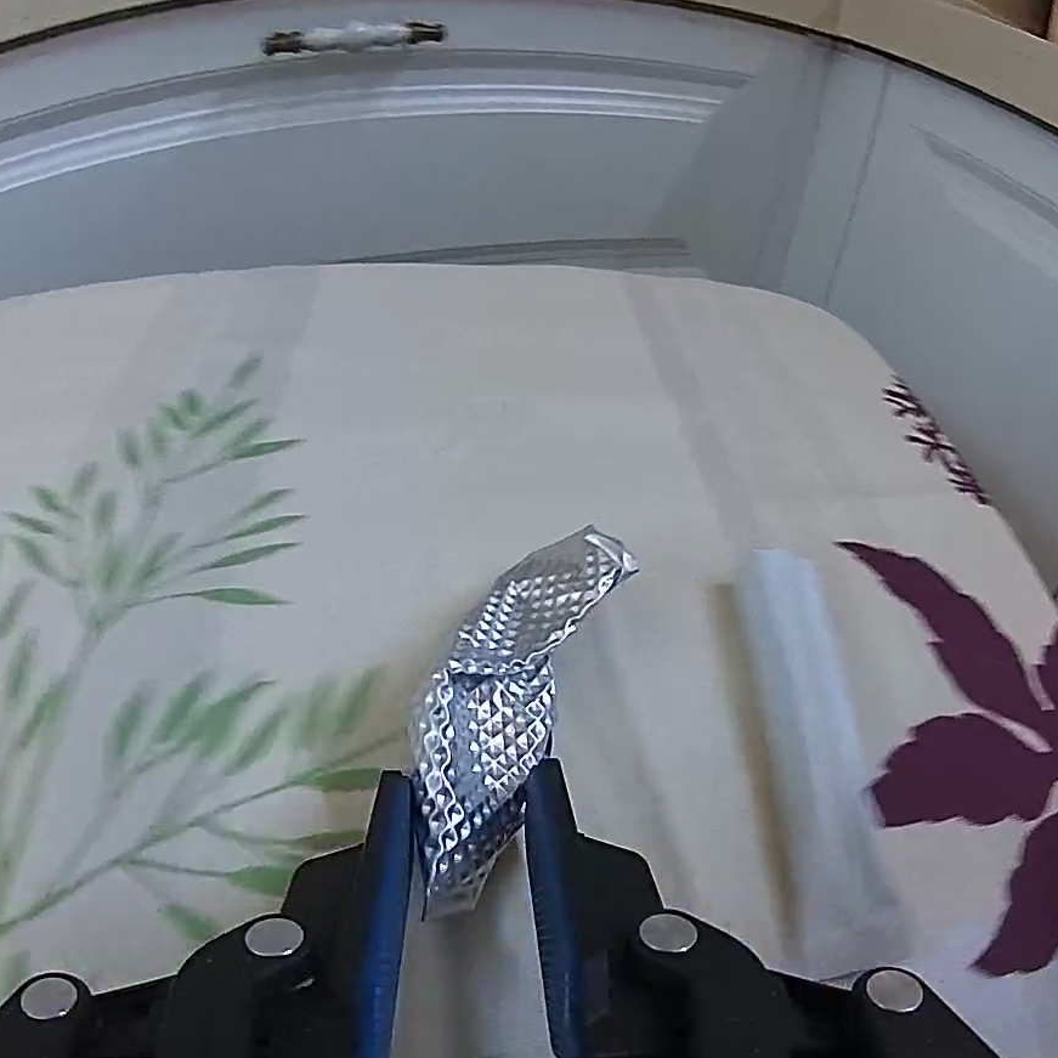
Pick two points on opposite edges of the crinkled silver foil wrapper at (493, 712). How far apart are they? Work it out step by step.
Actual size: about 2.4 cm
Edges: (430, 684), (551, 739)
Size in pixels = sqrt((551 - 430)^2 + (739 - 684)^2) = 133 px
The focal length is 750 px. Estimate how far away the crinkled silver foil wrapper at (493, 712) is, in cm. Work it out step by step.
Distance = focal length * actual size / size in pixels = 750 * 2.4 / 133 = 13.5 cm
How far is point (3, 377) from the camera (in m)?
0.23
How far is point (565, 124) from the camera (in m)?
0.47
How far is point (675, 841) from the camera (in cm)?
12.9
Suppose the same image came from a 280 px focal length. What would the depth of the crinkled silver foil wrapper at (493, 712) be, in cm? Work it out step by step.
Distance = focal length * actual size / size in pixels = 280 * 2.4 / 133 = 5.1 cm
